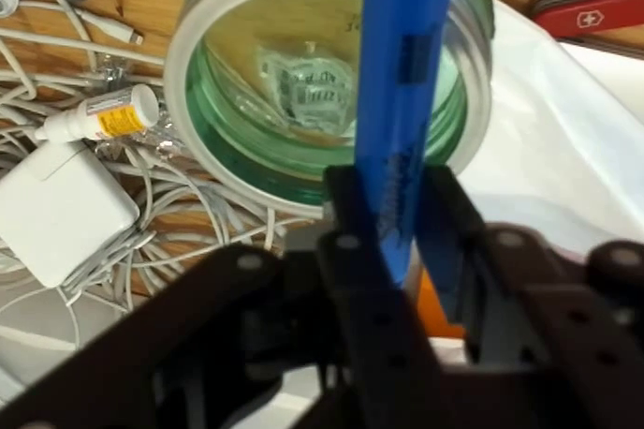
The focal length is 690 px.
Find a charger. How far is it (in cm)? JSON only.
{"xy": [54, 206], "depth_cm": 41.5}
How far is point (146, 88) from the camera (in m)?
0.383
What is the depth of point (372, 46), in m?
0.144
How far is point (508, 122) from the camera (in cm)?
34.7
